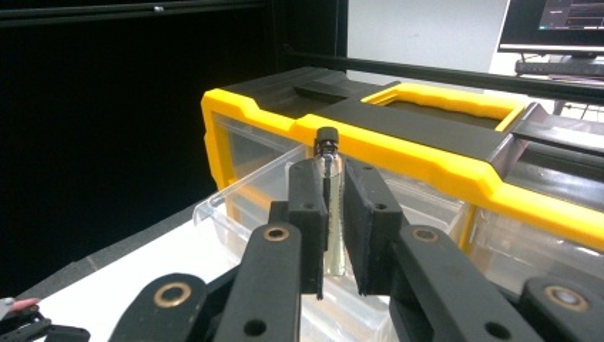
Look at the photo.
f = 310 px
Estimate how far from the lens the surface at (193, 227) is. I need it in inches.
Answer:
That's 23.7 inches.
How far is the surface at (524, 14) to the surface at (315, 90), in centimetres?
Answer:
Roughly 135.1 centimetres in a straight line.
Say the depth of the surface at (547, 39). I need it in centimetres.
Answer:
Close to 118.6 centimetres.
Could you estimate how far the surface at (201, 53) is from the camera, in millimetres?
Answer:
Roughly 1234 millimetres.
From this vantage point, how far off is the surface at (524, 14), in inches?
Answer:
47.0 inches from the camera.
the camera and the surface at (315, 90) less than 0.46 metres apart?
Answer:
Yes.
